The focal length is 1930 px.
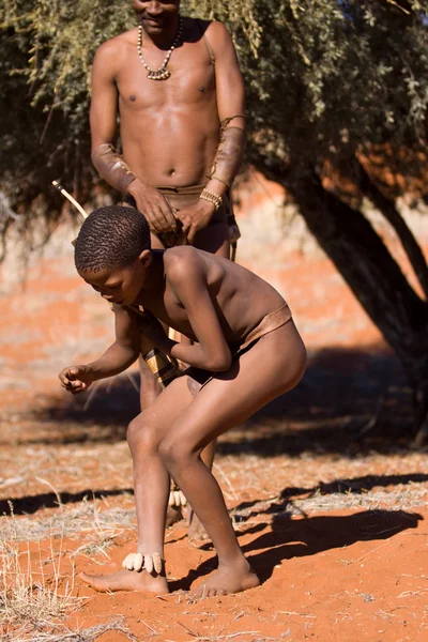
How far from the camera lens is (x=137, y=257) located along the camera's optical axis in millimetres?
6957

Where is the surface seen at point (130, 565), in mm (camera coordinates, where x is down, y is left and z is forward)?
(928, 319, 7332)

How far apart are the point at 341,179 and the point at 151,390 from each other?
7.74 metres

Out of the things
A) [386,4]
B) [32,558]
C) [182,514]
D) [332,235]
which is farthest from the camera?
[332,235]

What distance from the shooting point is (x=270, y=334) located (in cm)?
739

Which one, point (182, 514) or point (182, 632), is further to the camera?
point (182, 514)

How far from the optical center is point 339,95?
42.5 feet

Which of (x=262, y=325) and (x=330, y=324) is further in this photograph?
(x=330, y=324)

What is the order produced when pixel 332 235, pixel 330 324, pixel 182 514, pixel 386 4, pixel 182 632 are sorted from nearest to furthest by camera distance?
pixel 182 632, pixel 182 514, pixel 386 4, pixel 332 235, pixel 330 324

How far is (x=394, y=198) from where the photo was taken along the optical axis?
18.2 metres

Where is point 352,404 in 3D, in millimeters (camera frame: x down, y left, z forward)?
(1007, -1661, 23156)

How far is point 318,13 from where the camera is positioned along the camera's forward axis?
11930 mm

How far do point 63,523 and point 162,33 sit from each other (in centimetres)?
251

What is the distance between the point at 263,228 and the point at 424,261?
72.2 ft

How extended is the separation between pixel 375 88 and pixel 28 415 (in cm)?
1078

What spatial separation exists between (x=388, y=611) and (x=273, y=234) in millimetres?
32123

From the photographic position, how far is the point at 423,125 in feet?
48.1

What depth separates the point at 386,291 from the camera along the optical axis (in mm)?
16609

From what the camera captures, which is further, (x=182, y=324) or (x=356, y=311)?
(x=356, y=311)

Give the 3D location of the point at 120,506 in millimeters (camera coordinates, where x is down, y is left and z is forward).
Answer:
(1084, 547, 11281)

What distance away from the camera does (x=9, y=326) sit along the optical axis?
33.0m

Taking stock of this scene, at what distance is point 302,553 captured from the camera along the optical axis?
8.44 meters

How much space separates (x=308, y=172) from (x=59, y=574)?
801 cm
